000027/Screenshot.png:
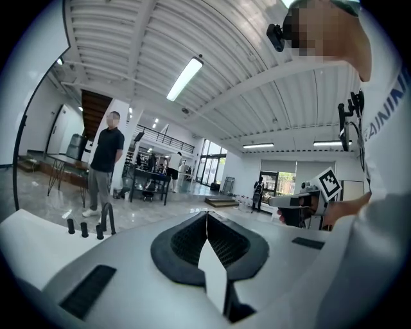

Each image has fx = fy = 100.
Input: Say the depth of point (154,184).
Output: 2.69 m
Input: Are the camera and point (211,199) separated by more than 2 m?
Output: Yes
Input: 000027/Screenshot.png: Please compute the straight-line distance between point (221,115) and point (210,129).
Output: 1.07 m
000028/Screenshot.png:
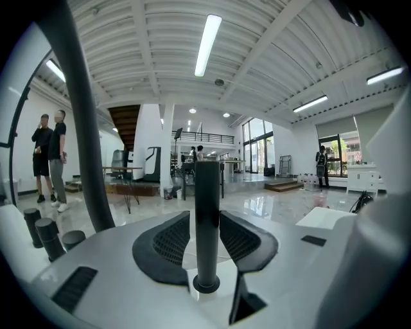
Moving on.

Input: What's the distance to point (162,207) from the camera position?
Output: 1.70 m
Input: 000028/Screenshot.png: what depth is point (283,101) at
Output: 2.38 m
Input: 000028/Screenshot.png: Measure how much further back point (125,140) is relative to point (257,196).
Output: 1.07 m
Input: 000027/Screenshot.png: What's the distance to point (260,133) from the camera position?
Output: 3.04 m
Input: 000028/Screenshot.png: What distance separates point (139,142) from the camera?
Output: 2.57 m
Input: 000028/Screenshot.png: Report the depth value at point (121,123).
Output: 2.89 m
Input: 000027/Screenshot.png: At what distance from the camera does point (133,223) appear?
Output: 1.33 m
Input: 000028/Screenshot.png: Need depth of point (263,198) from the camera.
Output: 2.22 m
